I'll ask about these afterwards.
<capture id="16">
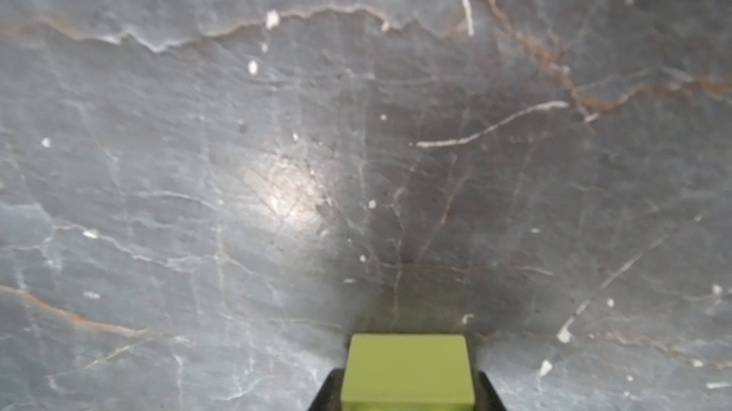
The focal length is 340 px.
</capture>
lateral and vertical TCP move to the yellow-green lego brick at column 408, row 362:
Left: 0.2 cm / up: 1.2 cm.
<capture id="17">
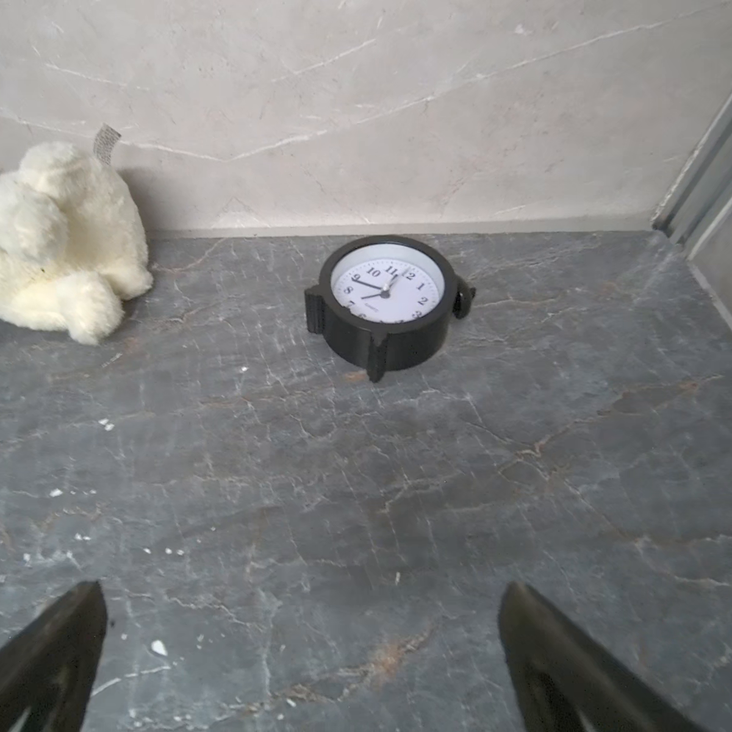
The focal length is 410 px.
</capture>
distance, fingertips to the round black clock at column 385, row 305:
22.7 cm.
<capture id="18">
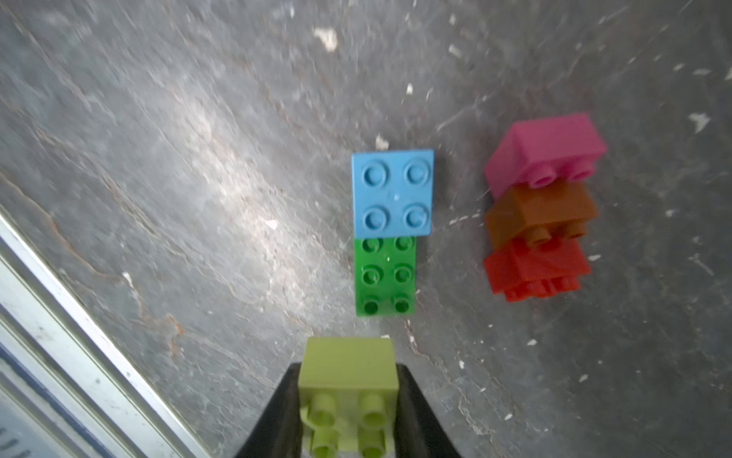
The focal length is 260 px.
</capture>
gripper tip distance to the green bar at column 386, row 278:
4.9 cm.
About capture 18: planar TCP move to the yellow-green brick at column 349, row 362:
Left: 0.2 cm / up: 1.3 cm.
